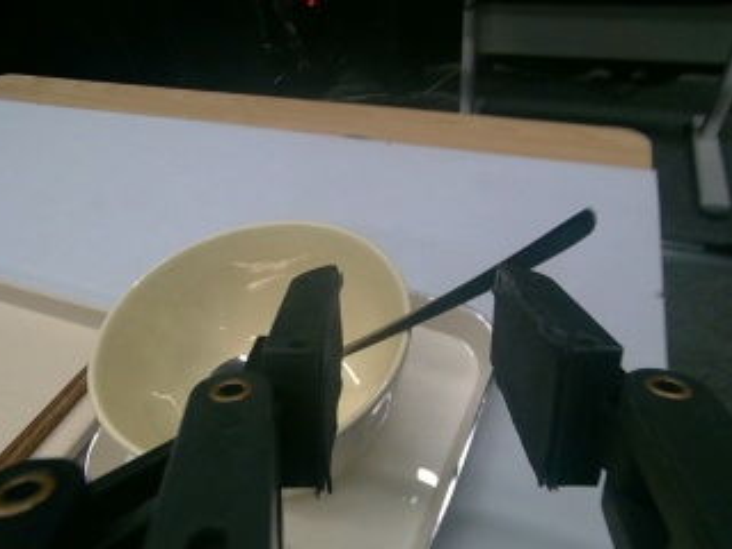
Is the point at (323, 195) nearer to the camera than the point at (653, 275), or the other way round?
The point at (653, 275)
So how far away from us is the point at (232, 220) in this picture?
Around 351 mm
Depth reading at the point at (659, 442)?
Around 56 mm
Is the point at (163, 339) more in the foreground than the point at (142, 243)? (Y/N)
Y
camera to the point at (614, 163) distance pls
Around 391 mm
I'm wondering how far the point at (323, 195) is from the point at (142, 243).
Around 129 mm
